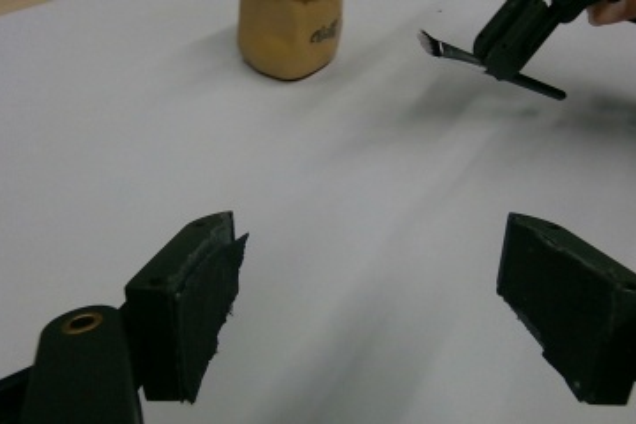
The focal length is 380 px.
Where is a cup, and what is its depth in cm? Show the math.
Location: (287, 39)
Opposite edges: (237, 40), (338, 40)
Apparent size = 338 - 237 = 101 px
True size ~ 7.7 cm
Distance from the camera = focal length * true size / apparent size = 380 * 7.7 / 101 = 29.0 cm
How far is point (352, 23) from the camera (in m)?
0.365
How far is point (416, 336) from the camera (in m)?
0.185
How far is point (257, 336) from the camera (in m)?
0.176
